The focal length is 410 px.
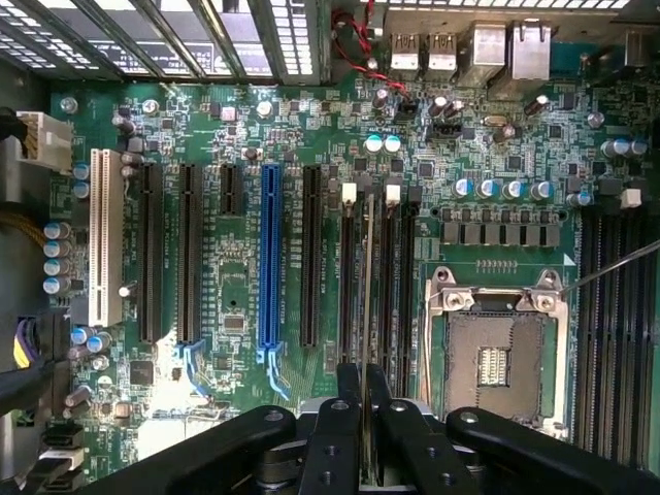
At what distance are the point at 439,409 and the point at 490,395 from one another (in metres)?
0.027

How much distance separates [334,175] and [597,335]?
16.1 centimetres

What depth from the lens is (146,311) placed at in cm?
20.1

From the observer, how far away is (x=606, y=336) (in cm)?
20.6

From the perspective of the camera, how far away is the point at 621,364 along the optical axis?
20.8 centimetres

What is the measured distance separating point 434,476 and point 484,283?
0.150 m

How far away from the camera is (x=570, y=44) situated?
7.66 inches

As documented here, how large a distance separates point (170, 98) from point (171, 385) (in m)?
0.149

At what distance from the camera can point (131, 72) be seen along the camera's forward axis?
7.86 inches

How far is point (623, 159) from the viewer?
0.685 ft

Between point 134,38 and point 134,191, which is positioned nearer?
point 134,38

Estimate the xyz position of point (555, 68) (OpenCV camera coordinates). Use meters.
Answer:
(0.114, -0.092, 0.202)

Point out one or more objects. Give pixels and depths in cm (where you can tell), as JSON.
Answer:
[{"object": "empty CPU socket", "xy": [493, 363], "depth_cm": 20.9}, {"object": "motherboard", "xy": [236, 298], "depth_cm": 21.0}, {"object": "ram", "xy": [367, 279]}]

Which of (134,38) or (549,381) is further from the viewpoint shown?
(549,381)

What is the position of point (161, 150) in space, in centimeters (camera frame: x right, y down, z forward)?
(-8.6, -5.3, 20.8)

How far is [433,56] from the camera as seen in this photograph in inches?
7.52

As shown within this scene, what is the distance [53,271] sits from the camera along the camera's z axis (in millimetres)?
199
